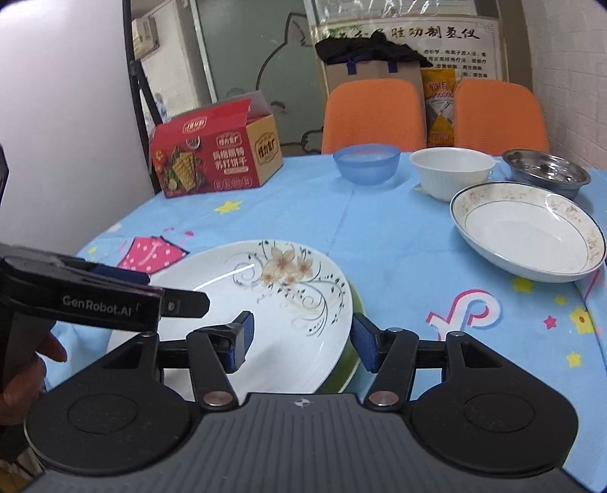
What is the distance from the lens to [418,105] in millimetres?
775

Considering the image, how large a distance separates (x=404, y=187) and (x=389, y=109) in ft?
1.978

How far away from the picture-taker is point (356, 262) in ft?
0.828

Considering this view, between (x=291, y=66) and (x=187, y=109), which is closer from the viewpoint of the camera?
(x=291, y=66)

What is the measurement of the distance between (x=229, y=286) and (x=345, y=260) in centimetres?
10.8

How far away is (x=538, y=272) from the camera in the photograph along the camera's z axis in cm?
15.4

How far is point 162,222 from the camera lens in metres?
0.426

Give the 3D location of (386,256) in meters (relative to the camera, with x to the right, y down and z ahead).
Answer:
(0.075, 0.009, 0.252)

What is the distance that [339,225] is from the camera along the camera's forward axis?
1.030 feet

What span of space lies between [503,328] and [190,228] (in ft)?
1.274

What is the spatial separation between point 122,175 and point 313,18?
1.189 metres

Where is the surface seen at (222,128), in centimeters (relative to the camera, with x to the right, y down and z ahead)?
(-13.4, -19.5, 42.7)

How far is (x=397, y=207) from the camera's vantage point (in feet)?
1.076

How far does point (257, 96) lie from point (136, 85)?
17.39 inches

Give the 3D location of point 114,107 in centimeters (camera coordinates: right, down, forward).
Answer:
(-51.0, -37.7, 57.1)

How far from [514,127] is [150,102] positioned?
3.677 ft

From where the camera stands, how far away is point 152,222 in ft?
1.458

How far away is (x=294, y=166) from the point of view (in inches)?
21.08

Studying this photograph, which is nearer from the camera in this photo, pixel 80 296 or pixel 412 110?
pixel 80 296

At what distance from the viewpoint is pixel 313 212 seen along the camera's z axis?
35.2 cm

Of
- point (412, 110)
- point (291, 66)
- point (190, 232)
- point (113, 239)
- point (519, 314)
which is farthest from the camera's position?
point (291, 66)

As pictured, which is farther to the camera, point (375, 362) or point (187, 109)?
point (187, 109)

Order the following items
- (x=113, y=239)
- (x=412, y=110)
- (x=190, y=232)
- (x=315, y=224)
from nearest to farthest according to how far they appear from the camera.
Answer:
(x=315, y=224)
(x=190, y=232)
(x=113, y=239)
(x=412, y=110)
